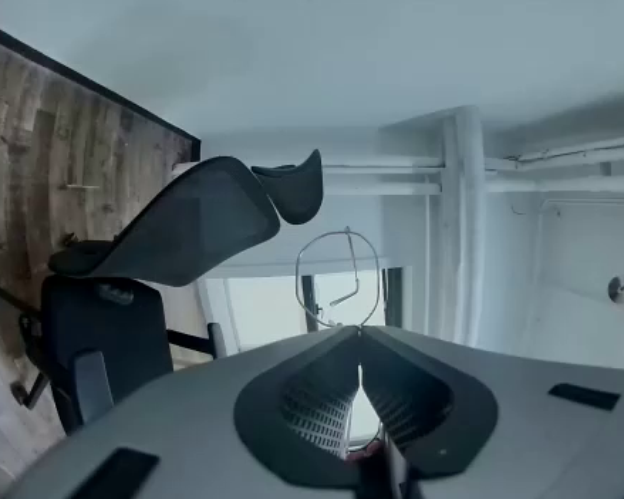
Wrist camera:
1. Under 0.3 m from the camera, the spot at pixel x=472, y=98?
No.
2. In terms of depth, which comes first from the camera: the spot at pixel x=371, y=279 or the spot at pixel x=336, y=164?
The spot at pixel x=336, y=164.
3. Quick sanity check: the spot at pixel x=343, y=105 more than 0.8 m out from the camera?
Yes.
